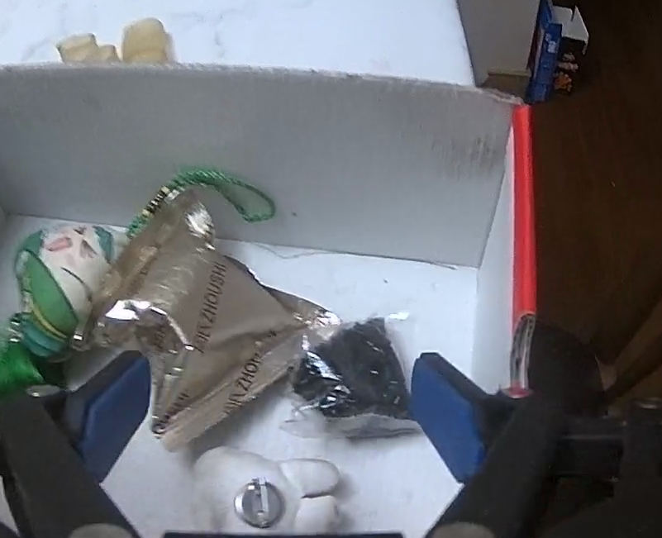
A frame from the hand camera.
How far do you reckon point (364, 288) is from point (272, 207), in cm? 5.9
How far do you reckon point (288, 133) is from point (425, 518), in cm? 17.0
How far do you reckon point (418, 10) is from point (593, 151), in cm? 108.5
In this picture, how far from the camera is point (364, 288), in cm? 30.0
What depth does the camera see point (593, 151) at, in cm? 136.4
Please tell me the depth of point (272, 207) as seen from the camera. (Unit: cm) 29.2
